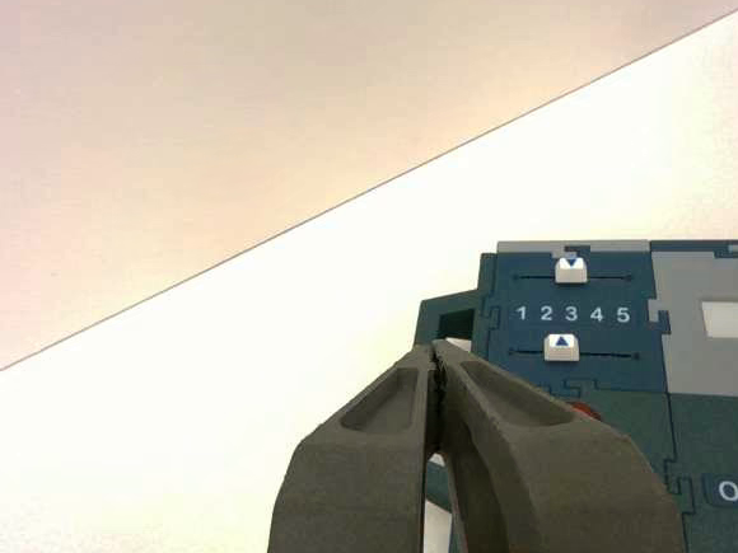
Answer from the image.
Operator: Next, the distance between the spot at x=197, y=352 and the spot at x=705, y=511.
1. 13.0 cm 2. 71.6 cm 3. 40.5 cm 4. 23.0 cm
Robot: 3. 40.5 cm
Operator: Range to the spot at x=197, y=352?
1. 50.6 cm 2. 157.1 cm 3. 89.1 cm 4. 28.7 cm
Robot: 1. 50.6 cm
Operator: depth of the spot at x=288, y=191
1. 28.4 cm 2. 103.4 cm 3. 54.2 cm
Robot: 3. 54.2 cm
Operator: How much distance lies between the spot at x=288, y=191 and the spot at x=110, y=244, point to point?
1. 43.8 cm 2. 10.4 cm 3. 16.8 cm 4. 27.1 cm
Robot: 3. 16.8 cm
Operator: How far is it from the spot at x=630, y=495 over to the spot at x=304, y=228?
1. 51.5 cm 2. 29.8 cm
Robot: 1. 51.5 cm
